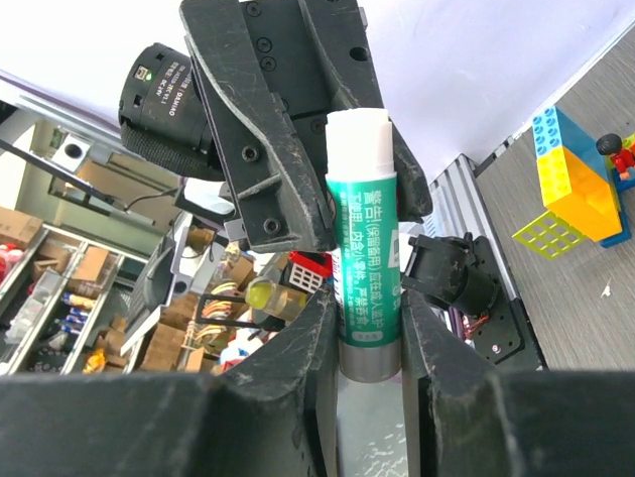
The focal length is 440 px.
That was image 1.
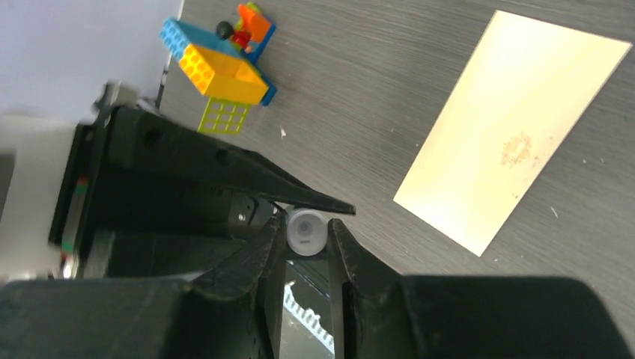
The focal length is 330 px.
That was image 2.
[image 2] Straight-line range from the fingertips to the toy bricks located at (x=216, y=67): 32.5 cm.
